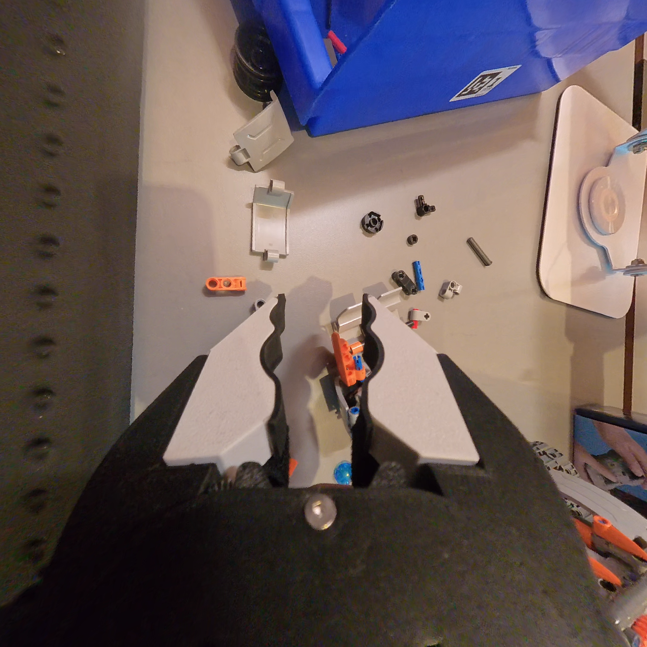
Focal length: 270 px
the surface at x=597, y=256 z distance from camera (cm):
30
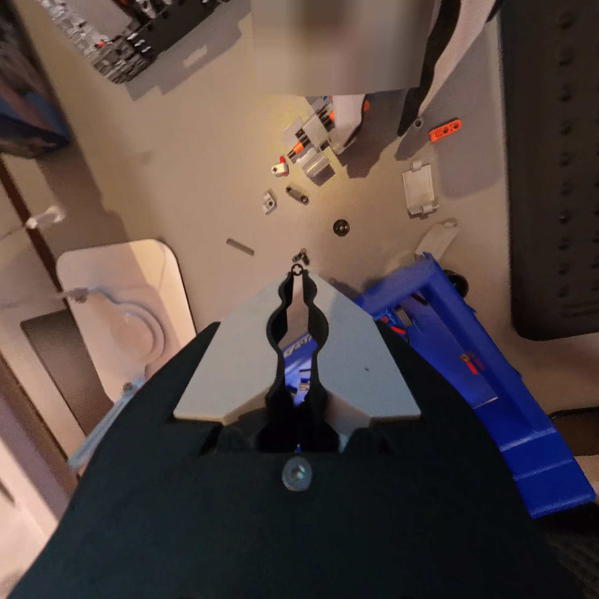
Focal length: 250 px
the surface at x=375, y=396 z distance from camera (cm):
7
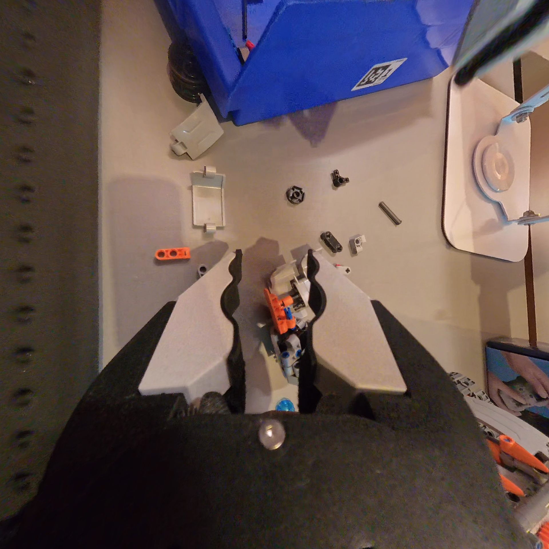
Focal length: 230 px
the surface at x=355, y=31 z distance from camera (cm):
13
